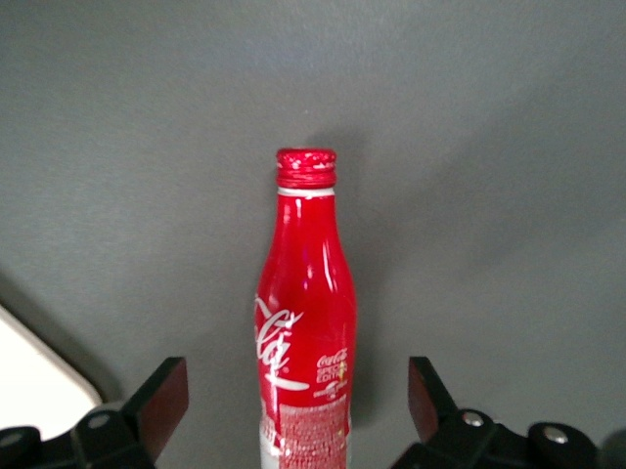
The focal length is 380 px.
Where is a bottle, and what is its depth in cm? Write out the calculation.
Pixel: (305, 302)
Endpoints: (254, 308), (355, 308)
Size in the image = 355 - 254 = 101 px
Physical size ~ 4.7 cm
Depth = focal length * physical size / size in the image = 380 * 4.7 / 101 = 17.7 cm
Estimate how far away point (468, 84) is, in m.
0.193
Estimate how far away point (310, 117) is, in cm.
19.1
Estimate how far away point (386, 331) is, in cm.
22.1
